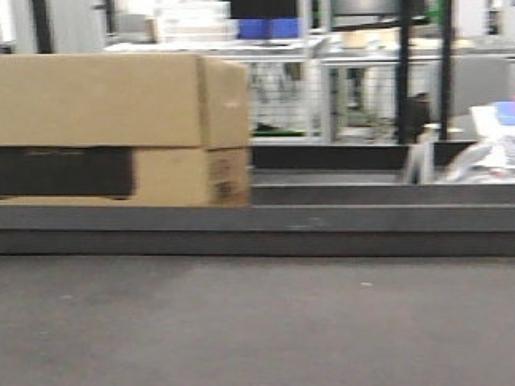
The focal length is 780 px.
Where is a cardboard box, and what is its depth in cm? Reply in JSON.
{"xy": [48, 129], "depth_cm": 113.5}
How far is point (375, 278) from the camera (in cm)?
106.6
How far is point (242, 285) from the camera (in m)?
1.061
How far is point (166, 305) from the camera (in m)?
0.998
